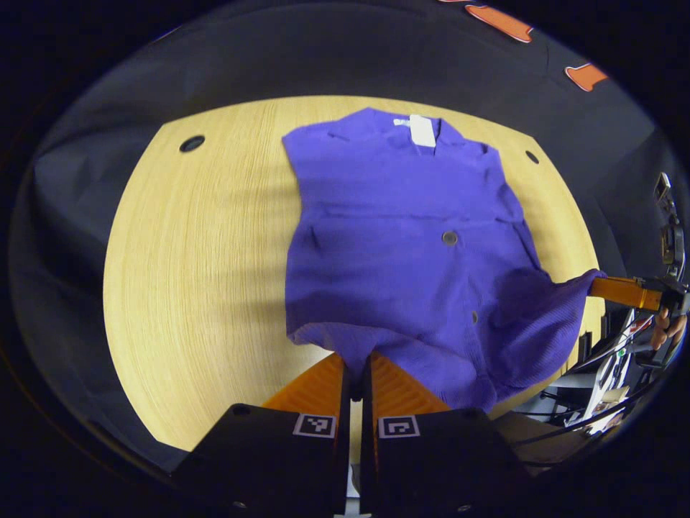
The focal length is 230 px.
The purple garment located at x=399, y=237 lies at roughly 11.9 in from the camera.
The depth of pixel x=405, y=332 is 9.8 in.
Between pixel x=467, y=171 and pixel x=420, y=242, the greater distance from the camera belongs to pixel x=467, y=171.
Comparing the pale wooden worktop located at x=198, y=288 and pixel x=359, y=387, the smaller distance from the camera belongs to pixel x=359, y=387.
